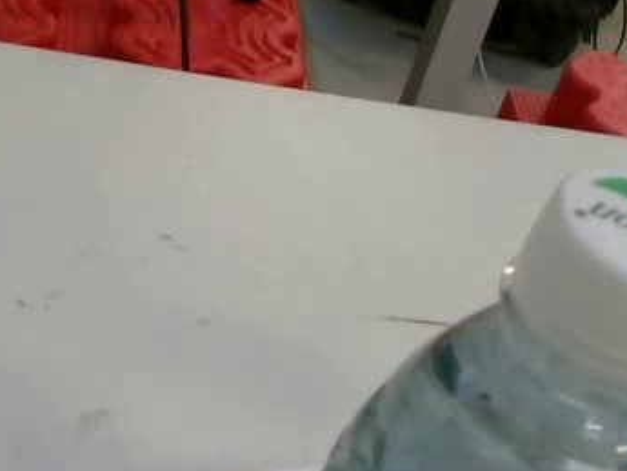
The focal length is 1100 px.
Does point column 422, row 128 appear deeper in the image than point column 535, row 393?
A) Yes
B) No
A
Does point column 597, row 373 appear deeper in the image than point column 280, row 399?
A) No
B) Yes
A
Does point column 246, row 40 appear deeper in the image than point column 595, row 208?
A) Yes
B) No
A
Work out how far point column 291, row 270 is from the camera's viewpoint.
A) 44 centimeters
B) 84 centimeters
A
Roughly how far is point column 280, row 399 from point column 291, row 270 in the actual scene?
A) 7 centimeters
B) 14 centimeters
A
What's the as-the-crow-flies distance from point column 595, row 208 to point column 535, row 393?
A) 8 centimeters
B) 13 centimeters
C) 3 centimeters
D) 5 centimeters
C
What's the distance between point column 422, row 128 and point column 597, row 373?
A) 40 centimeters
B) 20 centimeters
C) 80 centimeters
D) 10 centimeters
A
